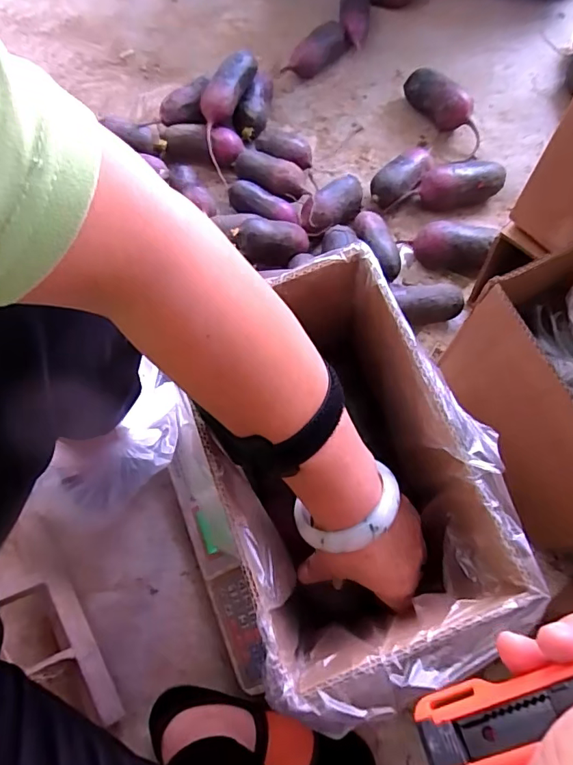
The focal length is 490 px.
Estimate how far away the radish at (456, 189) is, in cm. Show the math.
Edges: (417, 193), (506, 176)
Physical span ~ 14.5 cm
Span in the image = sqrt((506 - 417)**2 + (193 - 176)**2) = 91 px
Depth = focal length * physical span / span in the image = 490 * 14.5 / 91 = 78.1 cm
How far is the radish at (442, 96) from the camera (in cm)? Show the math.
Edges: (411, 73), (467, 123)
Physical span ~ 13.0 cm
Span in the image = sqrt((467 - 411)**2 + (123 - 73)**2) = 75 px
Depth = focal length * physical span / span in the image = 490 * 13.0 / 75 = 84.9 cm
